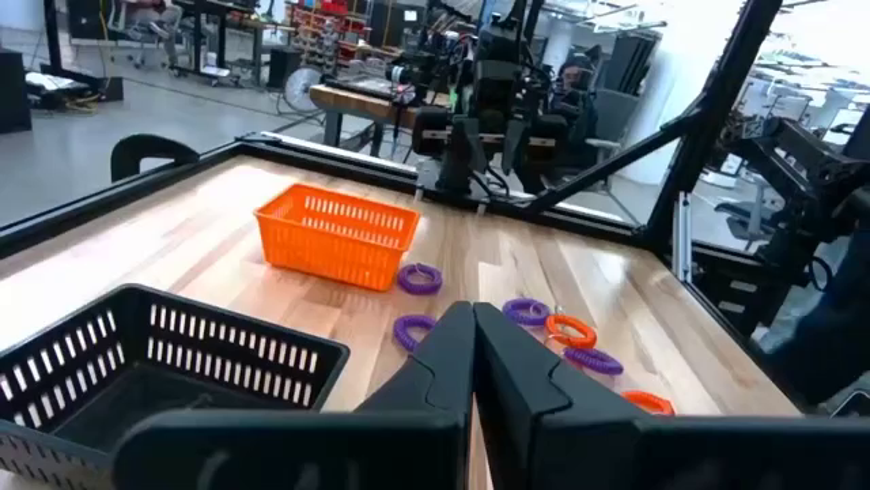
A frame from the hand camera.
(1) which direction does the black basket located at <152, 353> need to be dragged to reach the purple spring keychain located at <412, 320>, right or left?
Solution: Right
(2) To get the orange basket located at <336, 236> over to the black basket located at <152, 353>, would it have to go right or left in the image?
Solution: Left
(3) is the orange basket located at <336, 236> down or up from the purple spring keychain located at <412, 320> in the photo? one word answer
Solution: Up
(4) Does the orange basket located at <336, 236> span less than 30 centimetres in width?
Solution: Yes
